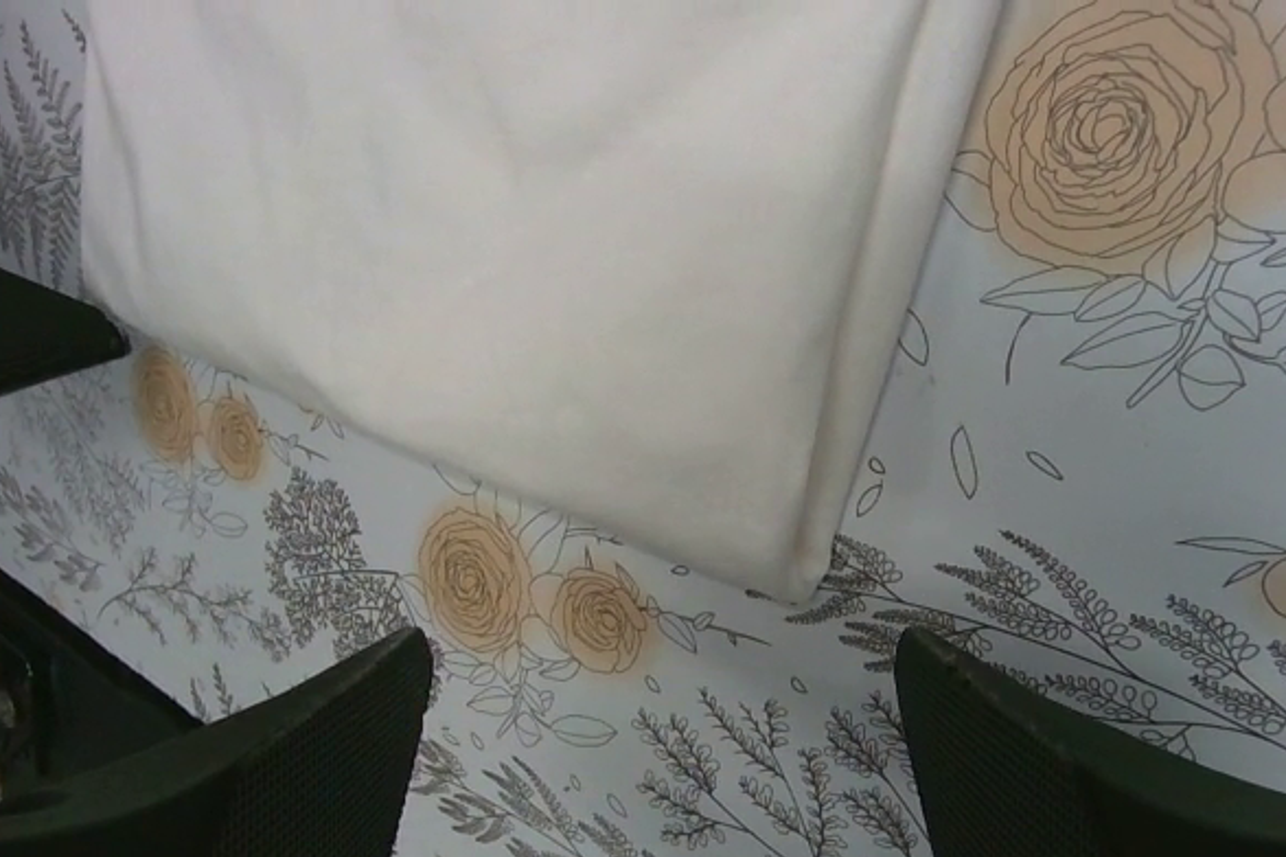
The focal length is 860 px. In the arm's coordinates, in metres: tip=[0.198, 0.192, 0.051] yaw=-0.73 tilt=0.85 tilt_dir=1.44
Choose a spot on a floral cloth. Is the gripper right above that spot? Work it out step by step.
Floral cloth: pixel (1109, 492)
Going straight down, the gripper lands at: (755, 599)
Offset right in the image ≈ 0.063 m
Offset up in the image ≈ 0.027 m
Image right, in the arm's axes = (cos(yaw), sin(yaw)) = (cos(-0.73), sin(-0.73)) = (0.745, -0.667)
Image up, in the arm's axes = (-sin(yaw), cos(yaw)) = (0.667, 0.745)
Move = offset right × image right + offset up × image up = 0.063 × (0.745, -0.667) + 0.027 × (0.667, 0.745) = (0.065, -0.022) m
New position = tip + move = (0.198, 0.192) + (0.065, -0.022) = (0.263, 0.170) m
Distance to move = √(0.065² + (-0.022)²) = 0.069 m
Lined up (within 0.02 m)? 0.069 ≥ 0.02, so no
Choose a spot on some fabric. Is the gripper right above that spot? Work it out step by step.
Fabric: pixel (588, 250)
Going straight down, the gripper lands at: (755, 599)
Offset right in the image ≈ -0.032 m
Offset up in the image ≈ 0.070 m
Image right, in the arm's axes = (cos(yaw), sin(yaw)) = (cos(-0.73), sin(-0.73)) = (0.745, -0.667)
Image up, in the arm's axes = (-sin(yaw), cos(yaw)) = (0.667, 0.745)
Move = offset right × image right + offset up × image up = -0.032 × (0.745, -0.667) + 0.070 × (0.667, 0.745) = (0.023, 0.073) m
New position = tip + move = (0.198, 0.192) + (0.023, 0.073) = (0.221, 0.265) m
Distance to move = √(0.023² + 0.073²) = 0.077 m
Lined up (within 0.02 m)? 0.077 ≥ 0.02, so no
